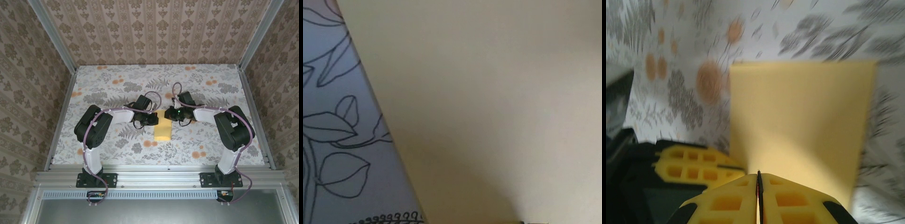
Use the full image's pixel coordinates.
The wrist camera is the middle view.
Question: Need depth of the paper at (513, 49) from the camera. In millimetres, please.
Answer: 87 millimetres

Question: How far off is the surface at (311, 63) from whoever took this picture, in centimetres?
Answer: 7.1 centimetres

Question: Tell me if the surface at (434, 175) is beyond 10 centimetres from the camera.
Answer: no

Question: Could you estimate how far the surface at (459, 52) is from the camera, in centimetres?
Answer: 8.2 centimetres

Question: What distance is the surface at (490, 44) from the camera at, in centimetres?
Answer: 8.4 centimetres

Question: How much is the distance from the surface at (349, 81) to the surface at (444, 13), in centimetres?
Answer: 2.4 centimetres

